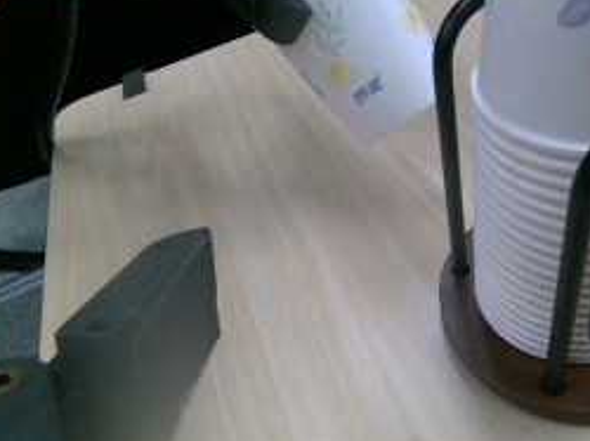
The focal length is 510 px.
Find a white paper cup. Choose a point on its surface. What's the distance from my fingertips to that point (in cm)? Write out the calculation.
Where the fingertips would meet: at (398, 255), depth ≈ 11.2 cm
White paper cup: at (359, 53), depth ≈ 21.9 cm
Forward = object depth - fingertip depth = 21.9 - 11.2 = 10.7 cm
Right of the fingertips ≈ -0.8 cm
Down from the fingertips ≈ -8.0 cm
Straight-line distance = √(forward² + right² + down²) = √(10.7² + (-0.8)² + (-8.0)²) = 13.4 cm
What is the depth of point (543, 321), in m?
0.178
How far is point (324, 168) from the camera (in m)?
0.321
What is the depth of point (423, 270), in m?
0.251
